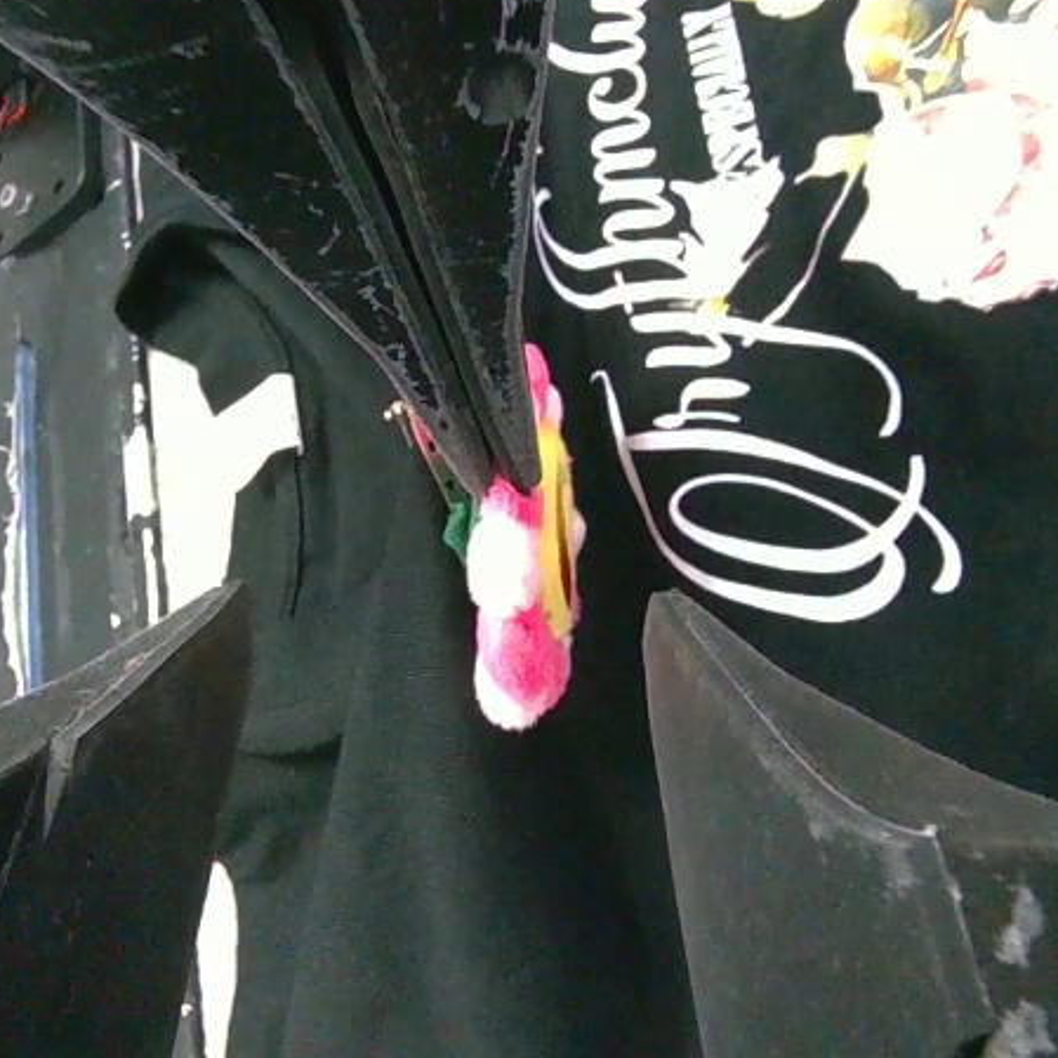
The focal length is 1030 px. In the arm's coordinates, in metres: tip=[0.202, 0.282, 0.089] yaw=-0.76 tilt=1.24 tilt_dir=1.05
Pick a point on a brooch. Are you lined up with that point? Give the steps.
Brooch: pixel (519, 635)
Where the gripper would land if it went straight down: (519, 633)
Error right in the image ≈ -0.001 m
Error up in the image ≈ 0.001 m
Image right, in the arm's axes = (cos(yaw), sin(yaw)) = (cos(-0.76), sin(-0.76)) = (0.725, -0.689)
Image up, in the arm's axes = (-sin(yaw), cos(yaw)) = (0.689, 0.725)
Move = error right × image right + error up × image up = -0.001 × (0.725, -0.689) + 0.001 × (0.689, 0.725) = (0.000, 0.001) m
Target = tip + move = (0.202, 0.282) + (0.000, 0.001) = (0.202, 0.283) m
Distance to move = √(0.000² + 0.001²) = 0.001 m
Lined up (within 0.02 m)? 0.001 < 0.02, so yes
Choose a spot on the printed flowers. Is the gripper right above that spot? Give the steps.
Printed flowers: pixel (997, 163)
Where the gripper would land if it went straight down: (519, 633)
Error right in the image ≈ 0.074 m
Error up in the image ≈ 0.089 m
Image right, in the arm's axes = (cos(yaw), sin(yaw)) = (cos(-0.76), sin(-0.76)) = (0.725, -0.689)
Image up, in the arm's axes = (-sin(yaw), cos(yaw)) = (0.689, 0.725)
Move = error right × image right + error up × image up = 0.074 × (0.725, -0.689) + 0.089 × (0.689, 0.725) = (0.115, 0.014) m
Target = tip + move = (0.202, 0.282) + (0.115, 0.014) = (0.317, 0.296) m
Distance to move = √(0.115² + 0.014²) = 0.116 m
Lined up (within 0.02 m)? 0.116 ≥ 0.02, so no
